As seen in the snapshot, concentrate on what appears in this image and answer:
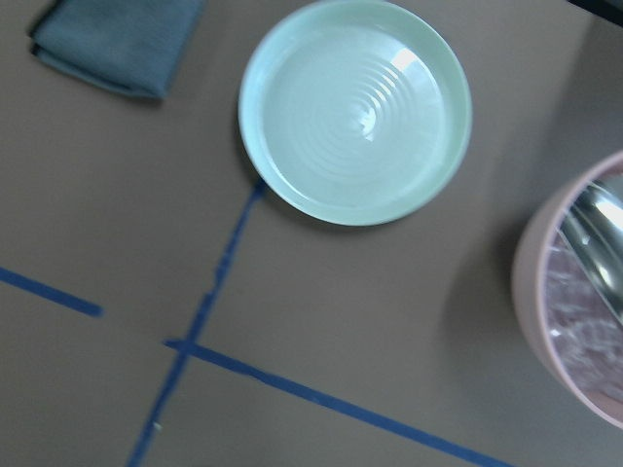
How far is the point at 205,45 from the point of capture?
37.1cm

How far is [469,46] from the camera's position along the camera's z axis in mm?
391

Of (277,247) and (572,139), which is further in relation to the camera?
(572,139)

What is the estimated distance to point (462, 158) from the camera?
1.266 ft

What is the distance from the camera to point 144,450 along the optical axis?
0.35 m

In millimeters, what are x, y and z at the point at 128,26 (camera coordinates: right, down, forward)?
(-141, -157, 344)

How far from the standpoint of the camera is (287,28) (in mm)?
365

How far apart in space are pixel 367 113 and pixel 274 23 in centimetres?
10.8

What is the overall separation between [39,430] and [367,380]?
0.26 m

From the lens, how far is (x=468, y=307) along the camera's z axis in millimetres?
381

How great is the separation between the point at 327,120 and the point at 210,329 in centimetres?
19.5

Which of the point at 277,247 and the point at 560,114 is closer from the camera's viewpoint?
the point at 277,247

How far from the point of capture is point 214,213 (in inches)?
14.39

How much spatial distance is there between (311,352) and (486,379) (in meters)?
0.15

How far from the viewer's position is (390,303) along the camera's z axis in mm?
375

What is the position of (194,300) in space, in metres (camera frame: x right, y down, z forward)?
(-0.095, 0.055, 0.361)

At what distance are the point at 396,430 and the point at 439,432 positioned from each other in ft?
0.12

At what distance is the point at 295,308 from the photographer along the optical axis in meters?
0.37

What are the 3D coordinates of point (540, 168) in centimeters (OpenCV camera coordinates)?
(19.8, -5.5, 39.1)

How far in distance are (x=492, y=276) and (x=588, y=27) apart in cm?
24.1

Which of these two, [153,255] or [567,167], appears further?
[567,167]
